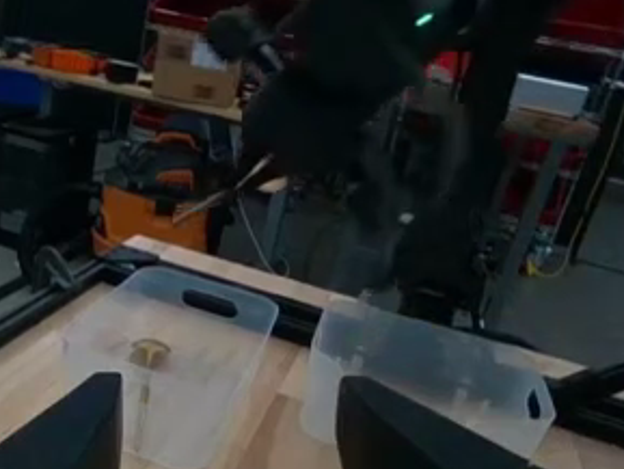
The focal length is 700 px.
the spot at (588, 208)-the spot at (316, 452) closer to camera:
The spot at (316, 452).
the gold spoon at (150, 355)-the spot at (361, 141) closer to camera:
The spot at (361, 141).
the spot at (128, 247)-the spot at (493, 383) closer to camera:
The spot at (493, 383).
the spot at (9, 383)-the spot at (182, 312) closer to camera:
The spot at (9, 383).
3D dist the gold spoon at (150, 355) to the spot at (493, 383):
32.3 cm.
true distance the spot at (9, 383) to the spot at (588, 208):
376.8 cm.
